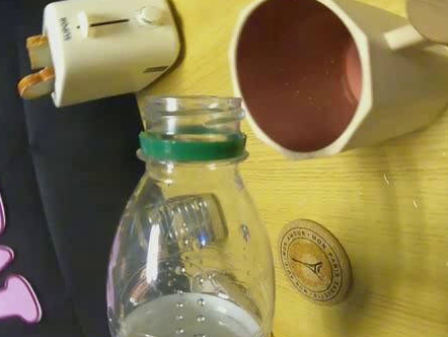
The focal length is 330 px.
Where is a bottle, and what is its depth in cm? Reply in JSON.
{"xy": [192, 273], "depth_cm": 9.2}
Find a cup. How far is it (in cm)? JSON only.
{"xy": [341, 85], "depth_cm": 15.5}
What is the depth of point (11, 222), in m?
0.583
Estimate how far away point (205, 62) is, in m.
0.370
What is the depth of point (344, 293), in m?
0.274
